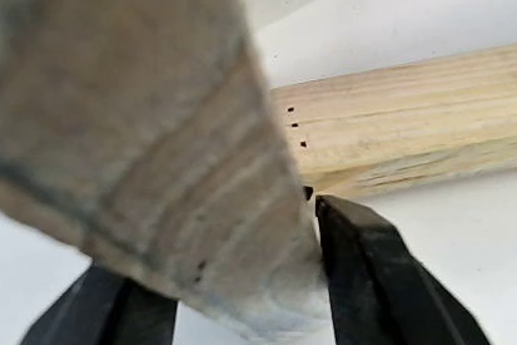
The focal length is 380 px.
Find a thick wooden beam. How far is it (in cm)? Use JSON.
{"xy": [377, 131], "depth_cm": 12.1}
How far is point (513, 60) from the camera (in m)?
0.129
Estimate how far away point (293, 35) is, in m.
0.204
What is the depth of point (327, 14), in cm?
20.9
